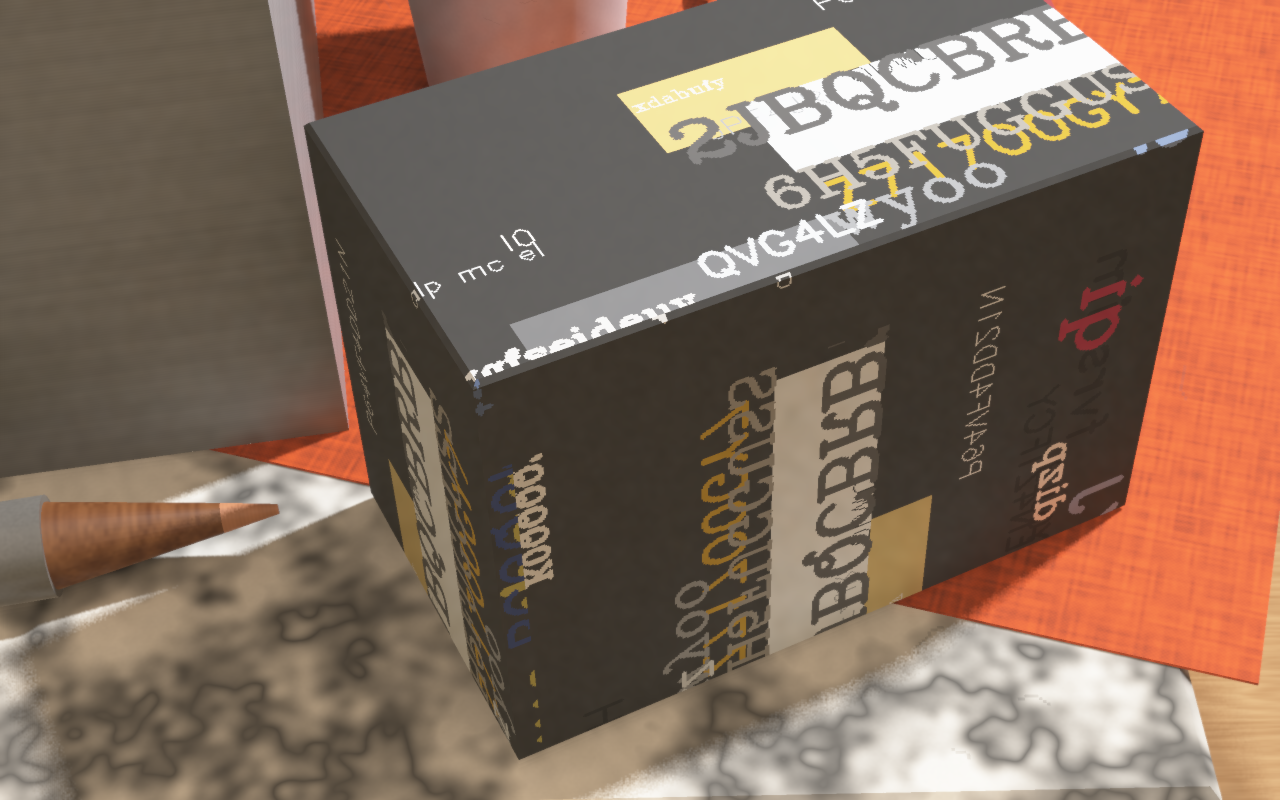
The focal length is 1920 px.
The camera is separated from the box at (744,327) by 271 mm.
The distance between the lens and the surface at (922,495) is 317 mm.
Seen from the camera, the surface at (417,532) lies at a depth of 326 mm.
